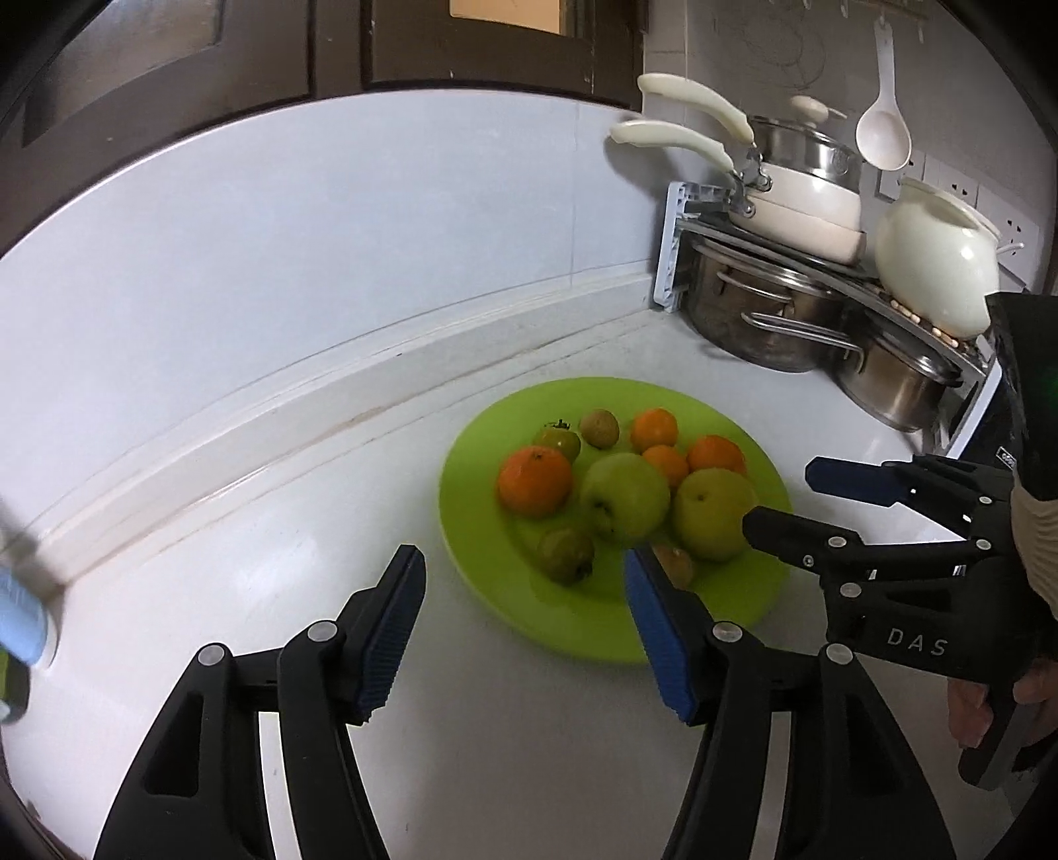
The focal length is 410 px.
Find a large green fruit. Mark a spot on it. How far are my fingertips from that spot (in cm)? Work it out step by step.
Where the fingertips would meet: at (523, 554), depth ≈ 13.1 cm
Large green fruit: at (626, 494), depth ≈ 19.5 cm
Ahead = object depth − fingertip depth = 19.5 − 13.1 = 6.4 cm
Right of the fingertips ≈ 5.0 cm
Down from the fingertips ≈ -1.2 cm
Distance = √(ahead² + right² + down²) = √(6.4² + 5.0² + (-1.2)²) = 8.2 cm
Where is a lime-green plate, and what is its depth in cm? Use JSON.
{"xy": [586, 619], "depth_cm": 17.7}
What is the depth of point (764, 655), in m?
0.07
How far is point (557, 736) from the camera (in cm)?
14.7
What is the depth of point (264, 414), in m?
0.25
